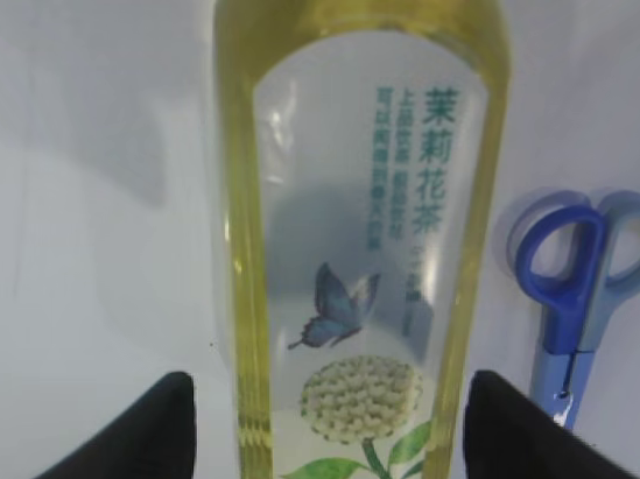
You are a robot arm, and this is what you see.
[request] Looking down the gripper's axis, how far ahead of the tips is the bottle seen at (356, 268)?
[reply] ~6mm
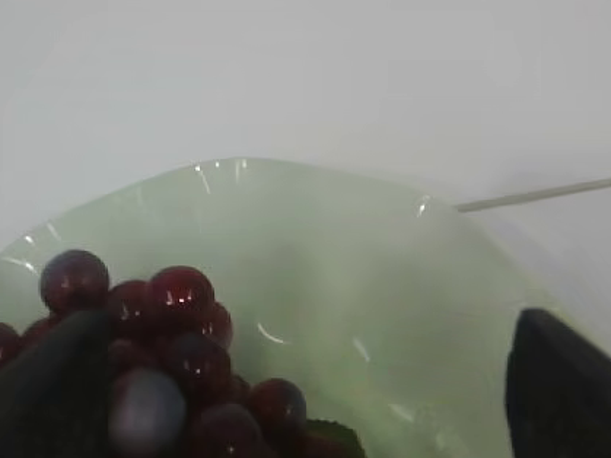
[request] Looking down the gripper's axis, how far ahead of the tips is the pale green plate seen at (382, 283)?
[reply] ~123mm
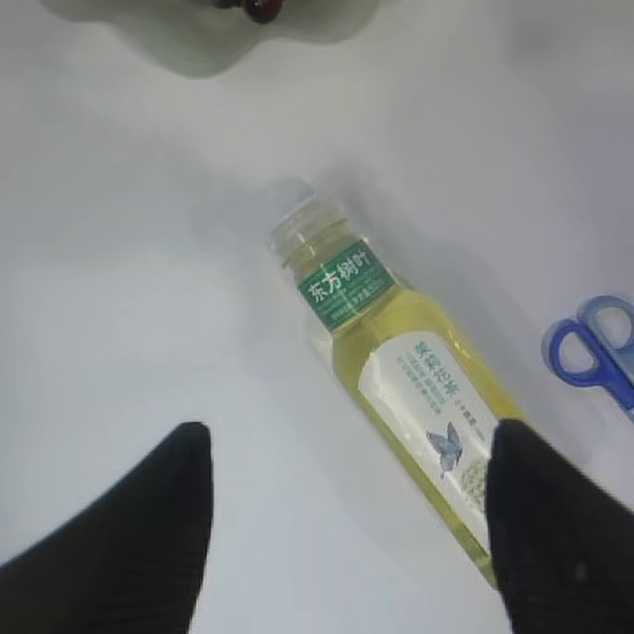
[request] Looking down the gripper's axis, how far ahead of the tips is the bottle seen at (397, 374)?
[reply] ~156mm
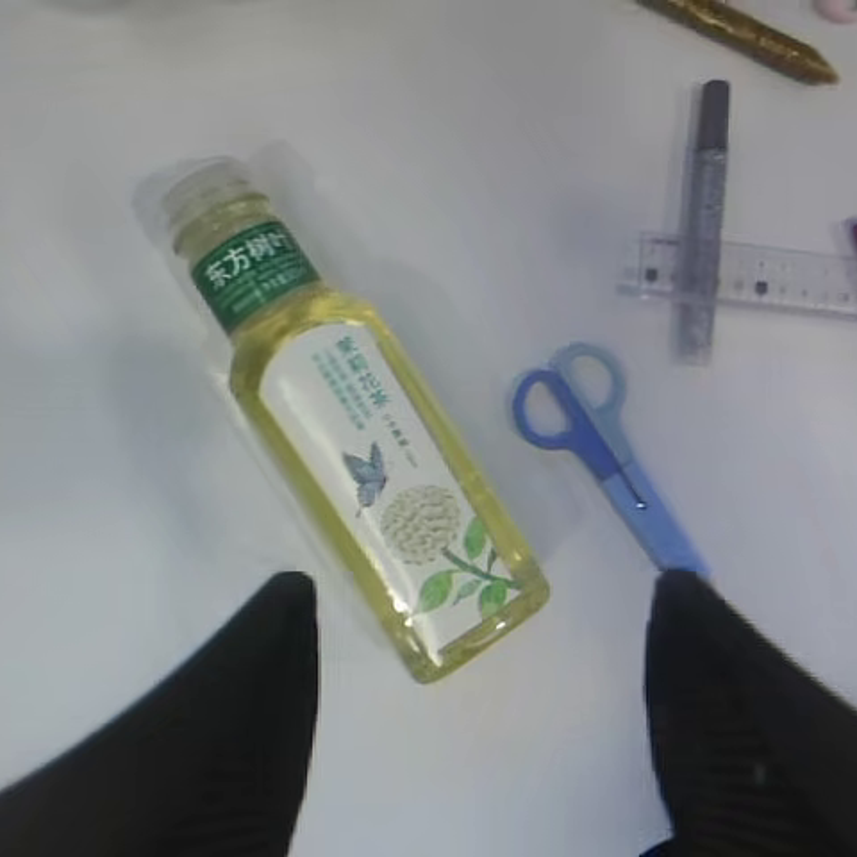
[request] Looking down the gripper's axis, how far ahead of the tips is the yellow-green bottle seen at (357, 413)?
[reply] ~177mm
